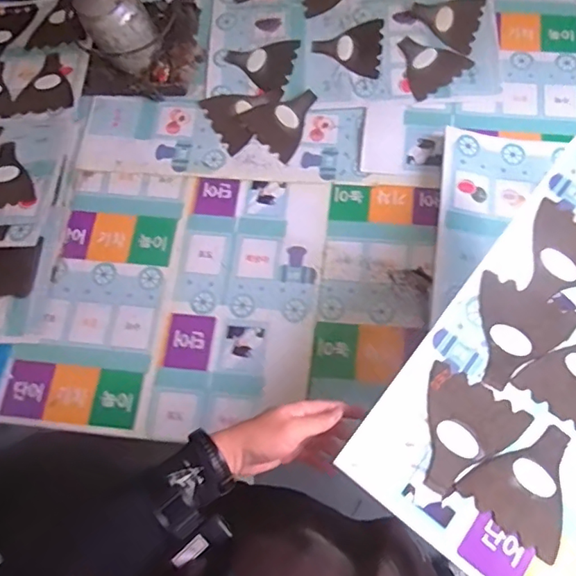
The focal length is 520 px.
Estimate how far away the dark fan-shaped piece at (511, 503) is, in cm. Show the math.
Edge pixels: (549, 426), (548, 564)
Real span ≈ 14.8 cm
Span in the image = √((549 - 548)² + (564 - 426)²) = 138 px
Distance = focal length × real span / span in the image = 520 × 14.8 / 138 = 55.8 cm
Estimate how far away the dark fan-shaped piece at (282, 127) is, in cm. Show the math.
Edge pixels: (308, 90), (260, 143)
Real span ≈ 12.3 cm
Span in the image = √((308 - 260)² + (143 - 90)²) = 72 px
Distance = focal length × real span / span in the image = 520 × 12.3 / 72 = 88.8 cm
